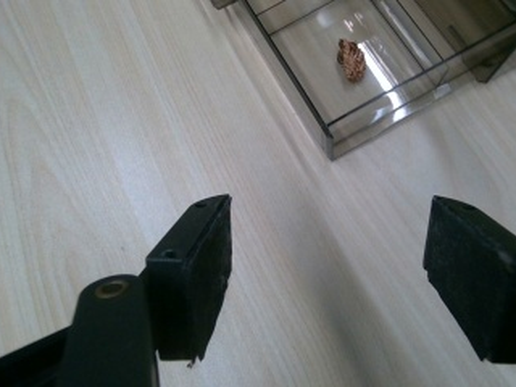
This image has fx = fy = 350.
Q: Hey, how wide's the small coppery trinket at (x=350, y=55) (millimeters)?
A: The width across the small coppery trinket at (x=350, y=55) works out to 13 mm.
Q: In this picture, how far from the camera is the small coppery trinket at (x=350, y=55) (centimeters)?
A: The camera is separated from the small coppery trinket at (x=350, y=55) by 17.7 cm.
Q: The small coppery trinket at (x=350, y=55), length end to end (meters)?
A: From one end to the other, the small coppery trinket at (x=350, y=55) is roughly 0.020 m.
